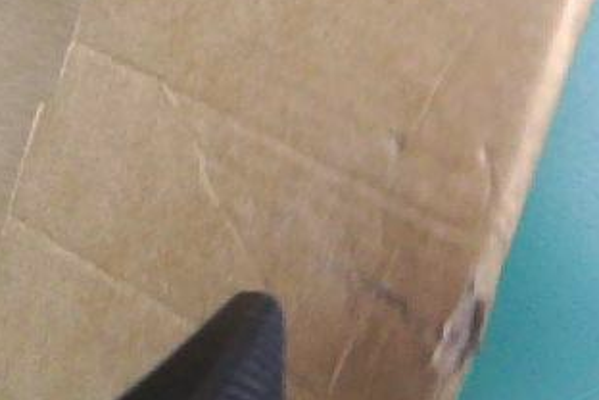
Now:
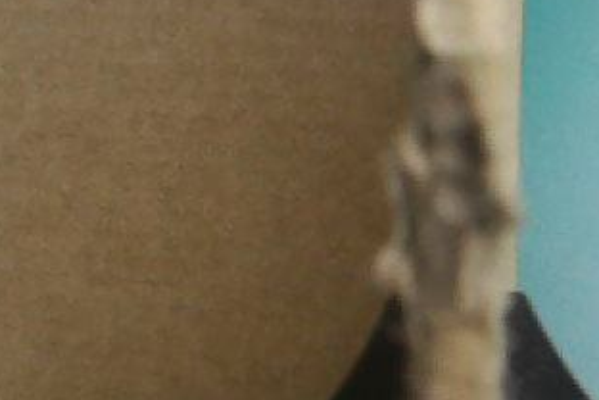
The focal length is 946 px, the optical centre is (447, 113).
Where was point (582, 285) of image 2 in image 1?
out of view
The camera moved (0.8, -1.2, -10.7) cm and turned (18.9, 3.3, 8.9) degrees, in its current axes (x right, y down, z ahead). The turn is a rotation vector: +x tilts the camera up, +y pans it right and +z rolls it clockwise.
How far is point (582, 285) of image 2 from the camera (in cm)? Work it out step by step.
Match in image 1: out of view, so can't triangulate
Depth by eye ≈ 37.9 cm
